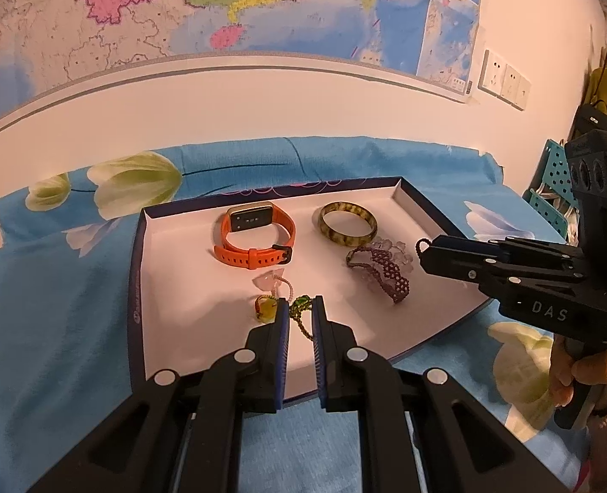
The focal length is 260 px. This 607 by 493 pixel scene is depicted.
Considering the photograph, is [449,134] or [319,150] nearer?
[319,150]

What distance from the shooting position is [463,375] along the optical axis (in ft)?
0.513

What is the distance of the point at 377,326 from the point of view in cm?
18.6

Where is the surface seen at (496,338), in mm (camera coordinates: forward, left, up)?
(181, -178, -86)

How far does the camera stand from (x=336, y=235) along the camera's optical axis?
0.794ft

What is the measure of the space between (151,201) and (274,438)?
0.937 ft

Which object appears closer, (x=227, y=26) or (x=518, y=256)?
(x=518, y=256)

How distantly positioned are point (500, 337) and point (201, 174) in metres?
0.366

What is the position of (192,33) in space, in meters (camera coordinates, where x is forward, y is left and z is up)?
(0.188, 0.117, 0.226)

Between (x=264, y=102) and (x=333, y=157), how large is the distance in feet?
0.385

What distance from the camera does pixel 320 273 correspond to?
217 mm

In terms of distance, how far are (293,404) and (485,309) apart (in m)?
0.199

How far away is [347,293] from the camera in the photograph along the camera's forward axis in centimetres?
20.5

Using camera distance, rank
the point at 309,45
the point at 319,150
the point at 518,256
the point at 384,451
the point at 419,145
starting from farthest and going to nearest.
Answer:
the point at 419,145 → the point at 319,150 → the point at 309,45 → the point at 518,256 → the point at 384,451

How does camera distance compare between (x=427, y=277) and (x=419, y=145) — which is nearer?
(x=427, y=277)

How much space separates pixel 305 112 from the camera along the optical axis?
304mm

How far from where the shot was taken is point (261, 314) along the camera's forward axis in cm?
17.2

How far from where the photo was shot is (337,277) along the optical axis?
0.216 meters

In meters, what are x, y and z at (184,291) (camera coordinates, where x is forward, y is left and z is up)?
(0.183, 0.091, -0.035)

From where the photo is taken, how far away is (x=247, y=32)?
20.9cm

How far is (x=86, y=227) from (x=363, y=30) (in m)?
0.412

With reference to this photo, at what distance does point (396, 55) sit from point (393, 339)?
1.171 feet

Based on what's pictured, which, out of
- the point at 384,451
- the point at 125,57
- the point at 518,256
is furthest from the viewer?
the point at 125,57
